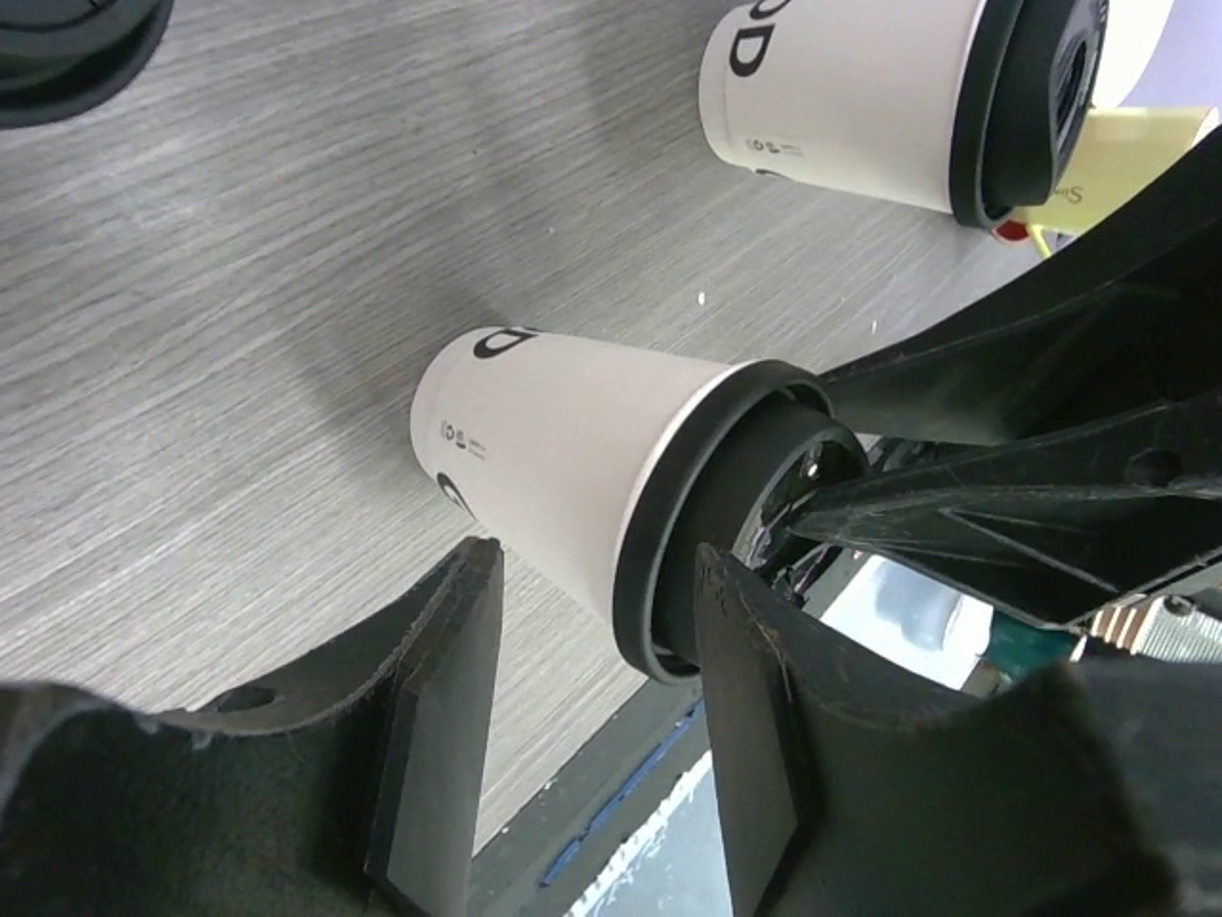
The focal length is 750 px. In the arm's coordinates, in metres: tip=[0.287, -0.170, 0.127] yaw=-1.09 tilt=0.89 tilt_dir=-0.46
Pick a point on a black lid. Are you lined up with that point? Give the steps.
Black lid: at (69, 52)
Spot straight below the gripper: (325, 415)
Error right in the picture: about -0.054 m
Error up in the picture: about 0.089 m
Picture right, in the arm's axes = (cos(yaw), sin(yaw)) = (cos(-1.09), sin(-1.09)) = (0.462, -0.887)
Picture up, in the arm's axes = (-sin(yaw), cos(yaw)) = (0.887, 0.462)
Move = error right * picture right + error up * picture up = -0.054 * (0.462, -0.887) + 0.089 * (0.887, 0.462) = (0.054, 0.089) m
Target = tip + move = (0.287, -0.170) + (0.054, 0.089) = (0.341, -0.081) m
Length of the move = sqrt(0.054^2 + 0.089^2) = 0.104 m
Lined up (within 0.02 m)? 0.104 >= 0.02, so no
